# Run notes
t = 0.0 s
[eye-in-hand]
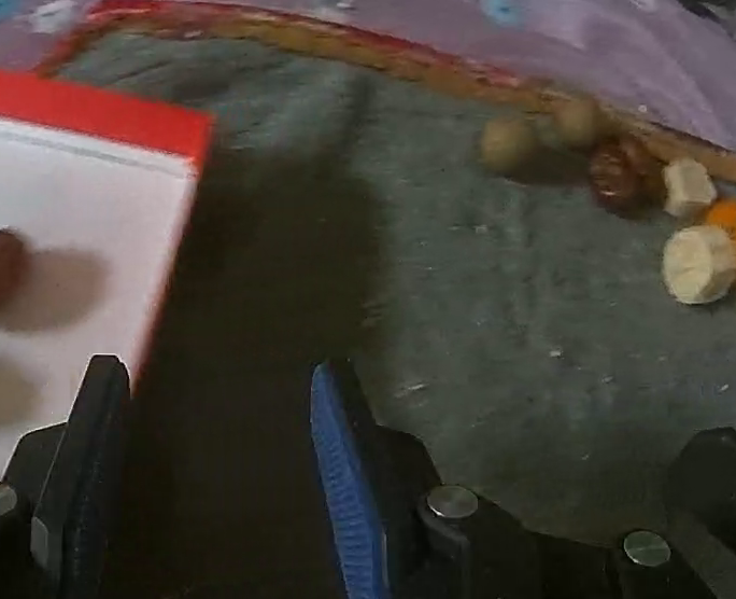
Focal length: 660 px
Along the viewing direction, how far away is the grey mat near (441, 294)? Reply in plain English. Its depth is about 22.1 centimeters.
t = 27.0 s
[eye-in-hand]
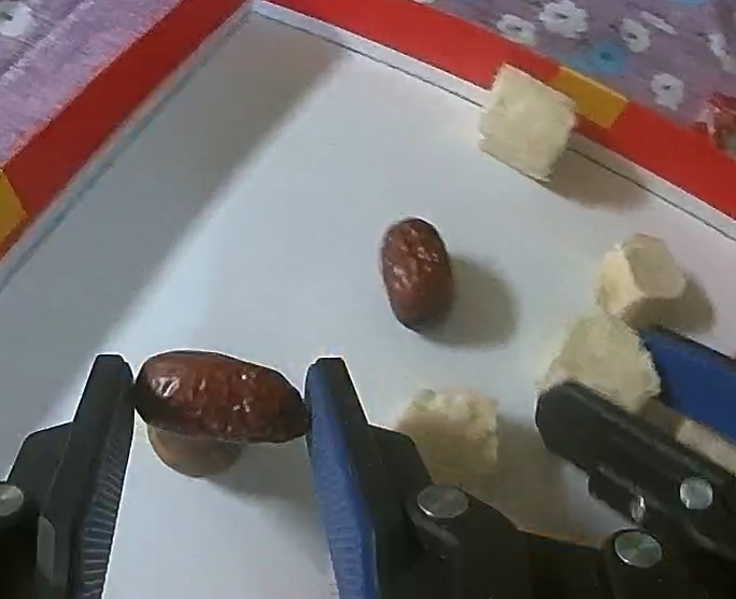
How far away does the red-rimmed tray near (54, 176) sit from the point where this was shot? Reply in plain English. It's about 16.0 centimeters away.
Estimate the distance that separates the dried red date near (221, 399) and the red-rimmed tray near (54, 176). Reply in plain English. 8.8 centimeters or so.
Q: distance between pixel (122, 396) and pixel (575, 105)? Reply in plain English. Around 15.9 centimeters, point to point.
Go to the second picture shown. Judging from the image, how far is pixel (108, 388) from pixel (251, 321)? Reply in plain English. approx 6.2 centimeters
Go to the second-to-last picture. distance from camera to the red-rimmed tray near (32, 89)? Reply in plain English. Roughly 18.4 centimeters from the viewpoint.
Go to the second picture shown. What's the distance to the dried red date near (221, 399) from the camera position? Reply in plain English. It's about 11.5 centimeters away.
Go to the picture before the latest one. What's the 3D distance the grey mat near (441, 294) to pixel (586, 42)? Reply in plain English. Best guess: 17.9 centimeters.
